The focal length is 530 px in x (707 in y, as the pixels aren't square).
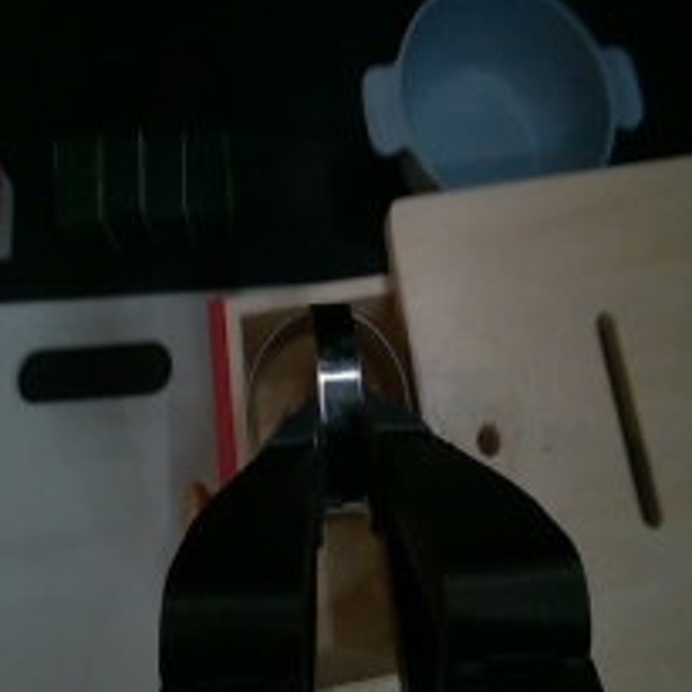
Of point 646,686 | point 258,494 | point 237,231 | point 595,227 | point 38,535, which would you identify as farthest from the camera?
point 237,231

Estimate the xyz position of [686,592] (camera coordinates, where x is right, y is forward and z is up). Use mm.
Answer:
(115, 184, -63)

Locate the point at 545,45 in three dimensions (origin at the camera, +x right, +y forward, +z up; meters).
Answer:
(0.117, 0.319, 0.132)

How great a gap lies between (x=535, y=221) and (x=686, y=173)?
0.227ft

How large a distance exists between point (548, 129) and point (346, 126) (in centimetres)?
12.3

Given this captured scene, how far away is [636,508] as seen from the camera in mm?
187

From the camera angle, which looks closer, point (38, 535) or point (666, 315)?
point (666, 315)

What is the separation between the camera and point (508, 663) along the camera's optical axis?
0.235 feet

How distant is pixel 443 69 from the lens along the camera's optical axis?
0.335 meters

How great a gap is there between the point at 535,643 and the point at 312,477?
0.045 meters

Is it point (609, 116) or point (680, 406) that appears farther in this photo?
point (609, 116)

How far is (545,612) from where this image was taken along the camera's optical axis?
72 millimetres

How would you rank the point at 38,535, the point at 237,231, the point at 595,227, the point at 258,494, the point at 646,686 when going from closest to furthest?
the point at 258,494
the point at 646,686
the point at 595,227
the point at 38,535
the point at 237,231

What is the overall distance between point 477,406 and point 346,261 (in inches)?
5.72

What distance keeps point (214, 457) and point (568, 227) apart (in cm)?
18.8

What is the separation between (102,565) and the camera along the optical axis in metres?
0.259

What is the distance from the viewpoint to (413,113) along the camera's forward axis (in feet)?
1.066

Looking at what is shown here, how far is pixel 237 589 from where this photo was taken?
0.071 meters

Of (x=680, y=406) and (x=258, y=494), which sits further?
(x=680, y=406)

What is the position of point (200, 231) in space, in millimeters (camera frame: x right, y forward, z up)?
(-80, 289, 48)

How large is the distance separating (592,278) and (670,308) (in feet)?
0.102

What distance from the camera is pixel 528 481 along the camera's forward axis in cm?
18.4

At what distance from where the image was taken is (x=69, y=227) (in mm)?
264
